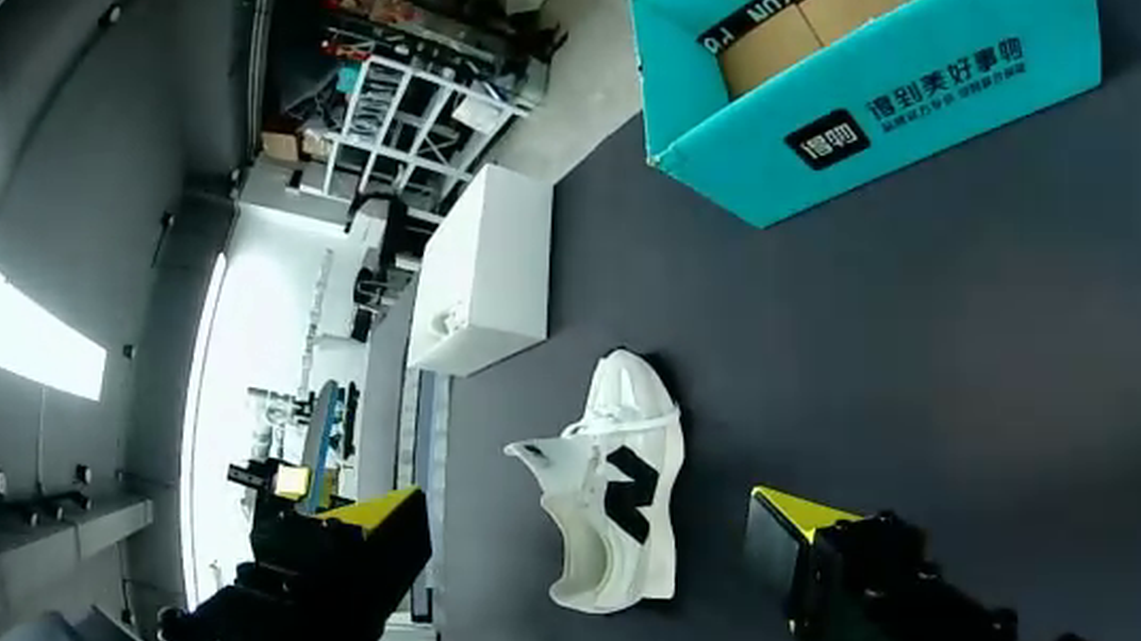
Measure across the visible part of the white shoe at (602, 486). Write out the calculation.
True size: about 15.2 cm
Edge pixels: (542, 506), (682, 461)
Apparent size = sqrt((682 - 542)^2 + (506 - 461)^2) = 147 px
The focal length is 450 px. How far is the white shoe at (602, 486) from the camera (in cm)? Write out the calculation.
Depth = focal length * true size / apparent size = 450 * 15.2 / 147 = 46.5 cm
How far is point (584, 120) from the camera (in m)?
2.53
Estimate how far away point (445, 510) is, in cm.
100.2
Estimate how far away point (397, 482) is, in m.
1.49
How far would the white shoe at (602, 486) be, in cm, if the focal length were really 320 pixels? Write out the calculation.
Depth = focal length * true size / apparent size = 320 * 15.2 / 147 = 33.1 cm
